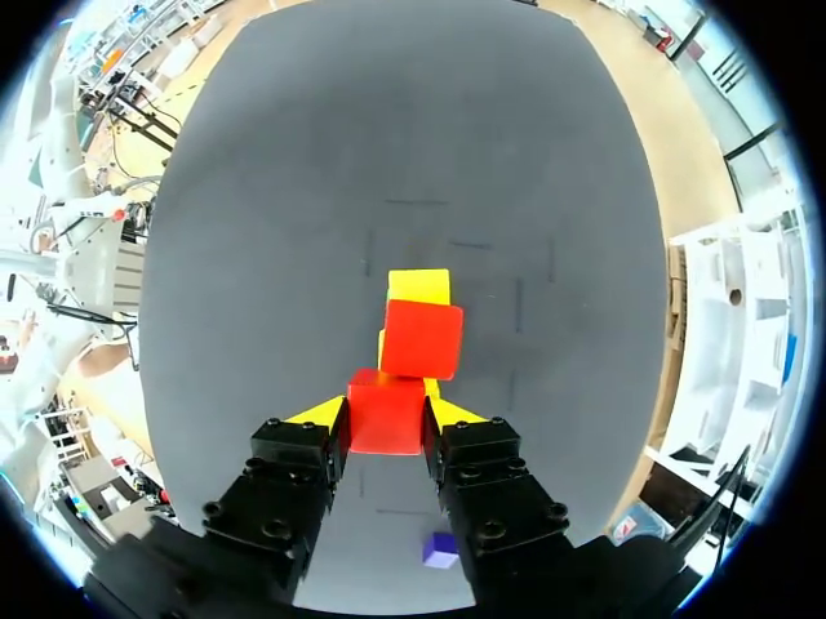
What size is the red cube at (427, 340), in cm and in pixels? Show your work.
Real size ≈ 2.9 cm
Endpoints: (385, 336), (460, 344)
Size in the image = √((460 - 385)² + (344 - 336)²) = 75 px
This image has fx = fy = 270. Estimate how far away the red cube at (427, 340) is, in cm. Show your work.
Depth = focal length × real size / size in the image = 270 × 2.9 / 75 = 10.4 cm
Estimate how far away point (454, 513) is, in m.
0.054
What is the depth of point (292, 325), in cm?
23.1
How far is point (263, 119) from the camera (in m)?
0.246
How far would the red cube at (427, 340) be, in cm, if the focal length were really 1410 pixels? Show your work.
Depth = focal length × real size / size in the image = 1410 × 2.9 / 75 = 54.5 cm
